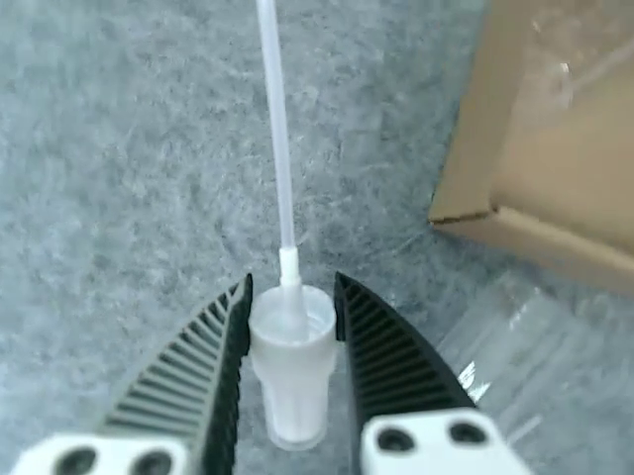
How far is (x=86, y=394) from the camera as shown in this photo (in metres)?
0.187

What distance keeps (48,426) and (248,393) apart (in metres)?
0.082

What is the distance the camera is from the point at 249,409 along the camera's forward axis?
19.6 centimetres

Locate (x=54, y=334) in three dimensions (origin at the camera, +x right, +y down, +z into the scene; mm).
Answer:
(-110, 40, 188)

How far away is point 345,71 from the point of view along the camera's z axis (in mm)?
224

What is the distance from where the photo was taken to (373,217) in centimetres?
21.5

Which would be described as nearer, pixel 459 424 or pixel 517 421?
pixel 459 424

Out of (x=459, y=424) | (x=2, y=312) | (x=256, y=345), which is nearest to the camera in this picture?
(x=459, y=424)

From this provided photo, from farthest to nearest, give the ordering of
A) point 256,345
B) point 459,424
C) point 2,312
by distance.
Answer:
point 2,312 → point 256,345 → point 459,424

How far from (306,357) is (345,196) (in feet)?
0.360

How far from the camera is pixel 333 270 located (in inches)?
8.23

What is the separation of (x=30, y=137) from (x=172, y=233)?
0.246ft

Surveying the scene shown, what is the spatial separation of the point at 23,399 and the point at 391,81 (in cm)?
22.0

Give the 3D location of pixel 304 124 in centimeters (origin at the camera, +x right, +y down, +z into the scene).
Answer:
(-0.6, -5.6, 21.7)

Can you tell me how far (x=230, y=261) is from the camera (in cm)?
20.3

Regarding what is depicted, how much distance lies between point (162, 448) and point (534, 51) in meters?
0.255

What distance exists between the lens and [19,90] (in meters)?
0.200

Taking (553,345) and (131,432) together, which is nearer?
(131,432)

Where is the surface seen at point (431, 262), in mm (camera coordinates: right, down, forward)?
(56, 11, 217)

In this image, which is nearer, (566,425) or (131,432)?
(131,432)

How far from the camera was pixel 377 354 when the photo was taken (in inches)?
3.92

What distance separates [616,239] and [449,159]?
0.330ft

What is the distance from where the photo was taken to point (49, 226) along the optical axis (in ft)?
0.636
